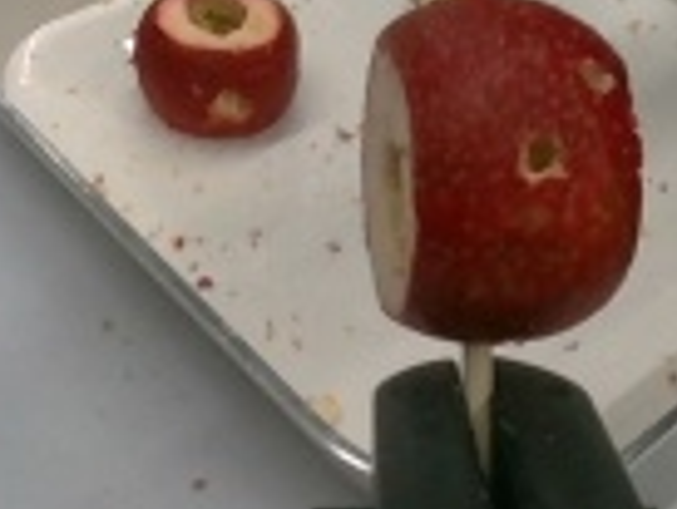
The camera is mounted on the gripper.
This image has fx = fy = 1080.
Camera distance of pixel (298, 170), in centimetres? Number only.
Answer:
19.5
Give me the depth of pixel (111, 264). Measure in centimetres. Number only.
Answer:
18.0
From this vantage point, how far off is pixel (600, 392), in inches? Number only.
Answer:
6.5
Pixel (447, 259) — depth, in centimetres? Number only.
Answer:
8.0
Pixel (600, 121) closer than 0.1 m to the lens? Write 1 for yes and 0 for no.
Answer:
1
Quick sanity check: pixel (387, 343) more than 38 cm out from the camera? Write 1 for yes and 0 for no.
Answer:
0
